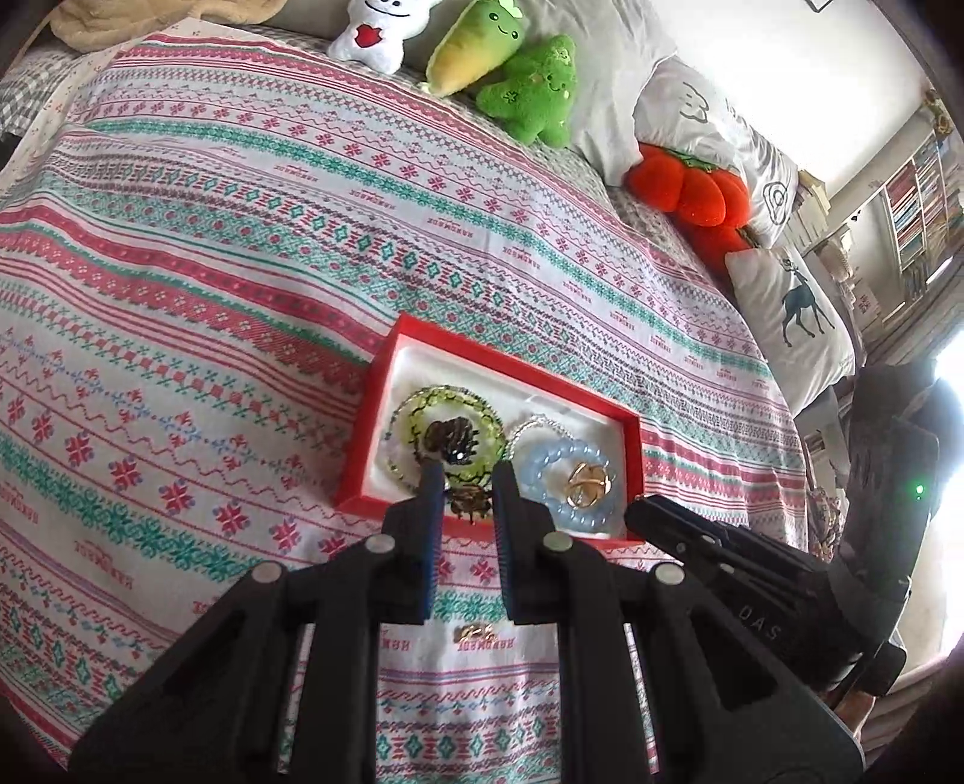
If a laser dot intended for the dark charm at (453, 439) fell on the orange plush at (678, 183), would the dot be off to the left or right of where it should be?
Answer: right
If a background remover erased everything farther away than the nearer of the dark charm at (453, 439) and the orange plush at (678, 183), would the dark charm at (453, 439) be erased?
Answer: no
Looking from the camera, where would a wedge on the dark charm at (453, 439) stop it from drifting sideways into the orange plush at (678, 183), right or left?
Answer: right
If the image is revealed gradually from the bottom up, which of the dark charm at (453, 439) or the orange plush at (678, 183) appears last?
Answer: the orange plush
